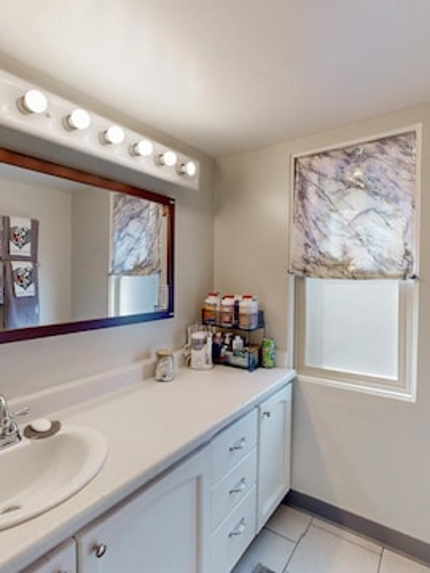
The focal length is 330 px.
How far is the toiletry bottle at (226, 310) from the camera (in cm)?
197.1
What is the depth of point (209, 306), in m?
2.039
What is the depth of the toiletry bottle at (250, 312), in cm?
192.9
